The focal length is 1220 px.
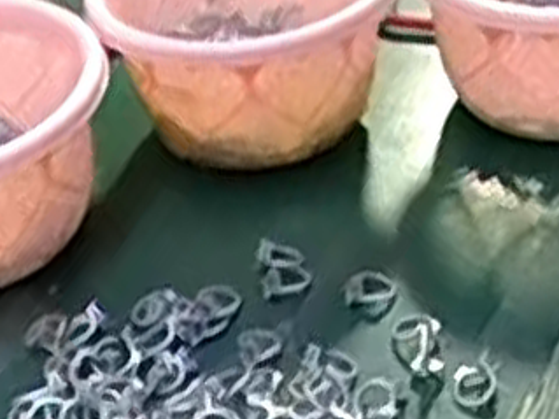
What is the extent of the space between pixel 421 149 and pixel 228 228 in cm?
10.2

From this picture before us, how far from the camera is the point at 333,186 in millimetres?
581

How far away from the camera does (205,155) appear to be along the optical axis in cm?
58.0

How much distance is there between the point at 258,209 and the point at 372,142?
7.1 centimetres

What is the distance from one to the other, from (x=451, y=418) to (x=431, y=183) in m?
0.142

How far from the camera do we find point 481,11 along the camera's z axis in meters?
0.529

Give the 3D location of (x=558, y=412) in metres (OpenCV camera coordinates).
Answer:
(0.105, 0.077, 0.454)

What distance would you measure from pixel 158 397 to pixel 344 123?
17.2cm

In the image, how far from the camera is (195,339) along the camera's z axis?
1.649 ft

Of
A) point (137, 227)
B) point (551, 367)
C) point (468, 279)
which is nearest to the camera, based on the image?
point (551, 367)

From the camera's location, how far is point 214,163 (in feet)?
1.924

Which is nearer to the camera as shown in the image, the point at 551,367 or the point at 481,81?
the point at 551,367

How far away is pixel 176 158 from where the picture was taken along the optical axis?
0.596m

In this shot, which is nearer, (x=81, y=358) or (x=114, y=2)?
(x=81, y=358)

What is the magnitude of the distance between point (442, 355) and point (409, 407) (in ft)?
0.095

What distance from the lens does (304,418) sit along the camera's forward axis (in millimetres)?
454

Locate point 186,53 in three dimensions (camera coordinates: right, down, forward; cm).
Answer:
(-4.0, -6.7, 53.1)

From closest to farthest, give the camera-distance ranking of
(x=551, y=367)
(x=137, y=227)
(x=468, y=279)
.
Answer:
(x=551, y=367) → (x=468, y=279) → (x=137, y=227)

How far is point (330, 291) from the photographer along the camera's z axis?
0.522 metres

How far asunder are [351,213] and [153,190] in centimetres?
9.8

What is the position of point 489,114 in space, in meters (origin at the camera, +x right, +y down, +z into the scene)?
(0.100, -0.045, 0.580)

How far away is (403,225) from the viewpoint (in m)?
0.550

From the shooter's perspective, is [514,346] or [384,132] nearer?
[514,346]
